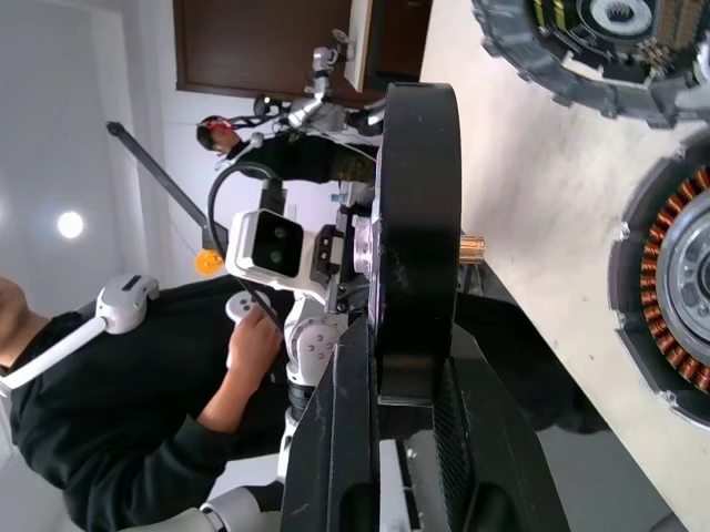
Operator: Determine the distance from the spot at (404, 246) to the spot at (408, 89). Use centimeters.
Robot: approx 3.5 cm
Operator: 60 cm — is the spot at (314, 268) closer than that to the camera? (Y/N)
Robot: Y
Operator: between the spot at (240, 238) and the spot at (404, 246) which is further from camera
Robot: the spot at (240, 238)
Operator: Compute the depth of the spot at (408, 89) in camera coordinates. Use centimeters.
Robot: The spot at (408, 89) sits about 8.7 cm away.
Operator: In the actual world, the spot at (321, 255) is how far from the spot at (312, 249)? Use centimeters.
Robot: Estimated: 0.7 cm.
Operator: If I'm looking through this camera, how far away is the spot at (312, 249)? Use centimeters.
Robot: 27.8 cm from the camera.
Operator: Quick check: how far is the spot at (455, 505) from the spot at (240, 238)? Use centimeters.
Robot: Close to 21.7 cm.
